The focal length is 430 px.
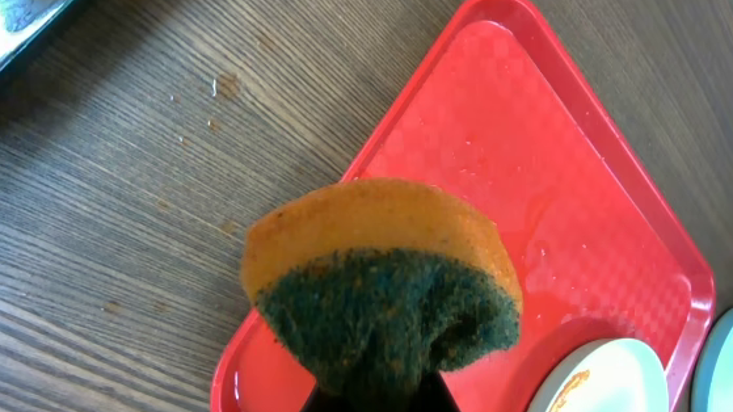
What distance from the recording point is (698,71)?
1.242ft

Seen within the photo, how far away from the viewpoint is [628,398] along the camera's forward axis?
36.6 cm

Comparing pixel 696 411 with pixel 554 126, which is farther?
pixel 696 411

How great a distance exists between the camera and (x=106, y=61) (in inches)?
6.80

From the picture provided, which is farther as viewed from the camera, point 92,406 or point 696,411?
point 696,411

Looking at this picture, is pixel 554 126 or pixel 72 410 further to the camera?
pixel 554 126

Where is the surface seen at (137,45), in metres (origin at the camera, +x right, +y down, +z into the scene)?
(-0.094, -0.066, 0.177)

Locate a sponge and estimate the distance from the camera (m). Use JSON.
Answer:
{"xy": [383, 276], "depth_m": 0.073}

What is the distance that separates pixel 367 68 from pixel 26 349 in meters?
0.194

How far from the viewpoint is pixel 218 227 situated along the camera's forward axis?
0.652 ft

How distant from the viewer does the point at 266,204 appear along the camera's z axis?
8.19 inches

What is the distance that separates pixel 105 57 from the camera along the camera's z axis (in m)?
0.173

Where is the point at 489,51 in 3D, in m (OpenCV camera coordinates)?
(0.076, -0.095, 0.259)

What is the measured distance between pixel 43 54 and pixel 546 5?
0.282m

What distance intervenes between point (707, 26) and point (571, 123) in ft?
0.708

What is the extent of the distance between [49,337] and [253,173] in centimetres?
10.4

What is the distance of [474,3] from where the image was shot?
23.3 cm

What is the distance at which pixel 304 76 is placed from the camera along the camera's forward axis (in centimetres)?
21.1
